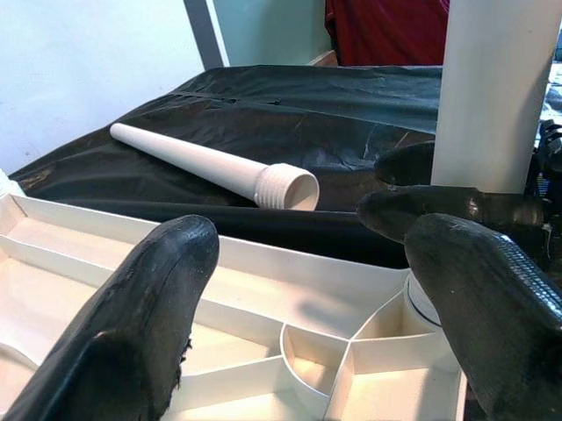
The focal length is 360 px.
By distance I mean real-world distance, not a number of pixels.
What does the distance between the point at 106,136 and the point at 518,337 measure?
0.49 m

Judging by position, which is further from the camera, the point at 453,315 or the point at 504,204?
the point at 504,204

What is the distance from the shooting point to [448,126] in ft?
0.47

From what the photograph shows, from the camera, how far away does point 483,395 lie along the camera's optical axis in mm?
71

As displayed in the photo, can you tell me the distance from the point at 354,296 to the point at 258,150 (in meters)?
0.23

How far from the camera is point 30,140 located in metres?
0.67

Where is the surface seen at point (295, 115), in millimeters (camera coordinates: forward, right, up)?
(441, 17, 118)

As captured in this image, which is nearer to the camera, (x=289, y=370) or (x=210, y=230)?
(x=210, y=230)

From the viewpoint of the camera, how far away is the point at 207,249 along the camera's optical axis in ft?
0.30

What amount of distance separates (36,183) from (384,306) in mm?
382

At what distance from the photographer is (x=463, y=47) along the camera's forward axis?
0.427ft

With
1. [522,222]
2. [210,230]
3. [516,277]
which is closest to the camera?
[516,277]

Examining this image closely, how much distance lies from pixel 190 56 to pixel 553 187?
3.096 ft

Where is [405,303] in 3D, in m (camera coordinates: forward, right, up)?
(0.174, 0.061, -0.047)

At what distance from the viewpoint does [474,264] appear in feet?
0.23

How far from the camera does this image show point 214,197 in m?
0.32

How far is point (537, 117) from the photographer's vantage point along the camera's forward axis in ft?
0.43

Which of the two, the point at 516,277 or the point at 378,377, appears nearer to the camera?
the point at 516,277

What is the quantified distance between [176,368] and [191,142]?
0.38 m

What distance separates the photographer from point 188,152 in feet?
1.13

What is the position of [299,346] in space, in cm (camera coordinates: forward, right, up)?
(17.3, 0.8, -6.7)

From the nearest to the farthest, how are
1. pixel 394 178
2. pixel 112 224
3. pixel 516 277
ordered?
pixel 516 277 → pixel 394 178 → pixel 112 224

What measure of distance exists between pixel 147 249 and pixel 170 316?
0.047ft
